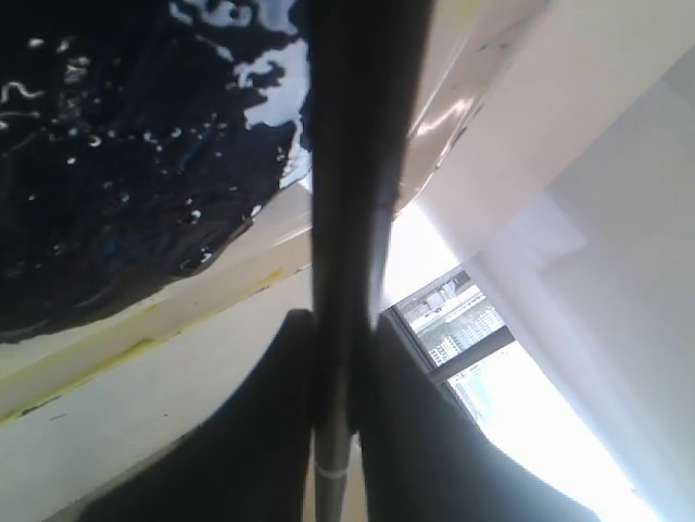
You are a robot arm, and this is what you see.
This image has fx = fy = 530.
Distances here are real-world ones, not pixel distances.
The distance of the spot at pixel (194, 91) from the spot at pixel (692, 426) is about 65.5 centimetres.
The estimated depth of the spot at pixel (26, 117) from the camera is 9.2 centimetres.
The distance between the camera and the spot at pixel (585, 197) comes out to 56.2 centimetres.
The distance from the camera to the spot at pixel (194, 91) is 11.3 centimetres.
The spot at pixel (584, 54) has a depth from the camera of 28.3 centimetres.
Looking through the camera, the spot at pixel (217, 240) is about 18.5 centimetres away.
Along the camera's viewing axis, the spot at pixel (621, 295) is 57.8 centimetres out.
